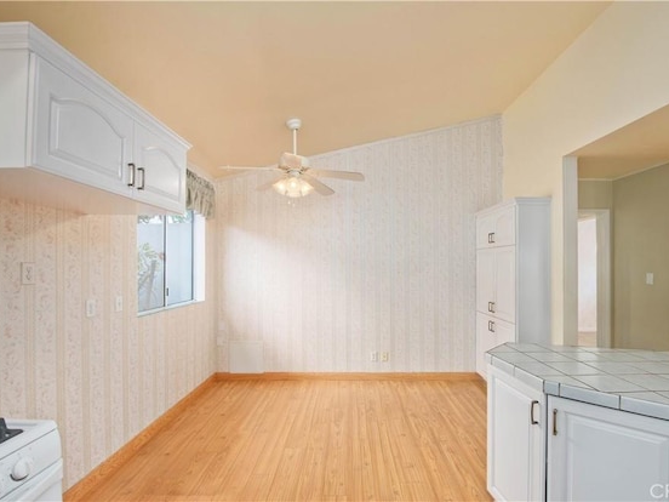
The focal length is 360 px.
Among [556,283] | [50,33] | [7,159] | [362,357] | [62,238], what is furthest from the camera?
[362,357]

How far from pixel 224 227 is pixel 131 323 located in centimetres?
185

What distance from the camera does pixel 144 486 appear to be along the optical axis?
2.34 m

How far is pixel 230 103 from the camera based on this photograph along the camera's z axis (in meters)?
2.70

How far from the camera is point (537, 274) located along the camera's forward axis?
119 inches

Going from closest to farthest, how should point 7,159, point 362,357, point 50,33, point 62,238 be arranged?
point 7,159 < point 50,33 < point 62,238 < point 362,357

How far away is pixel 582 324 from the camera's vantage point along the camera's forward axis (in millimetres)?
6983

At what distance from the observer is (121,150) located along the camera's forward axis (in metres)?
1.69

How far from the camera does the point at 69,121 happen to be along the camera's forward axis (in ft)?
4.51

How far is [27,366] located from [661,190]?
4929 millimetres

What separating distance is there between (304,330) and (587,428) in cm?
324

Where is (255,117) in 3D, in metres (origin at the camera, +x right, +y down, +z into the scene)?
(-0.63, -1.08, 2.98)

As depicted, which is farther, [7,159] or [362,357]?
[362,357]

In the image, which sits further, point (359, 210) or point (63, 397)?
point (359, 210)

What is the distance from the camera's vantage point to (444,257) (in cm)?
423

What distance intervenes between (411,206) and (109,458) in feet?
11.6

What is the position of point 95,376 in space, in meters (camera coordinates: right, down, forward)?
(-1.50, 0.79, 2.38)

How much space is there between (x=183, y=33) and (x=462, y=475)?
3042 millimetres

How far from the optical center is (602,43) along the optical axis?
231 centimetres

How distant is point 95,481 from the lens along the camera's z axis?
7.70 feet

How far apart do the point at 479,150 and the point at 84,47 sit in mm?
3755

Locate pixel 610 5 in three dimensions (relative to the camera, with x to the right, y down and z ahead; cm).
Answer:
(175, -155, 221)

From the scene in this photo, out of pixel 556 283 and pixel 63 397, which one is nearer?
pixel 63 397
